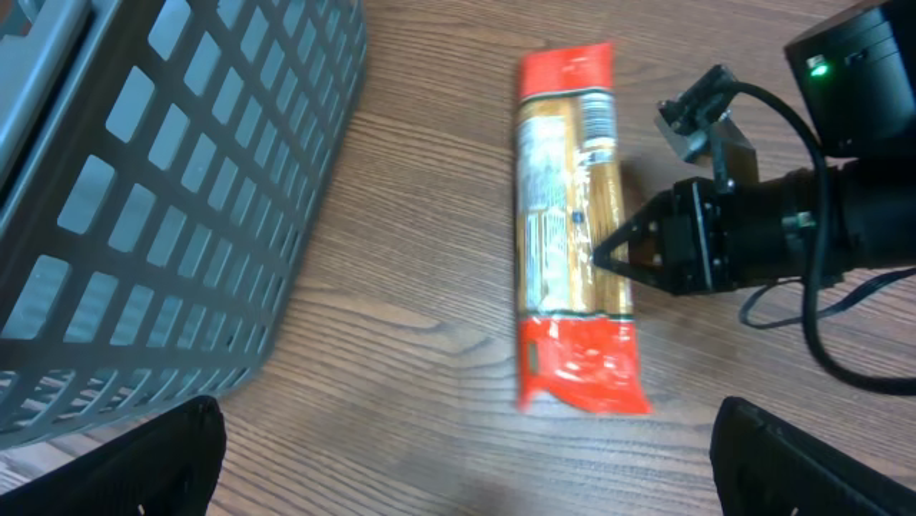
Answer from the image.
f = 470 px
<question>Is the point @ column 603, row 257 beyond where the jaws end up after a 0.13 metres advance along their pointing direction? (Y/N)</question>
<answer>Y</answer>
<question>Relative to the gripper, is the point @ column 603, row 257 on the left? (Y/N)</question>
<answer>N</answer>
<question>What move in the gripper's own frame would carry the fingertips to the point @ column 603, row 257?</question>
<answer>0.101 metres right, then 0.072 metres down, then 0.227 metres forward</answer>
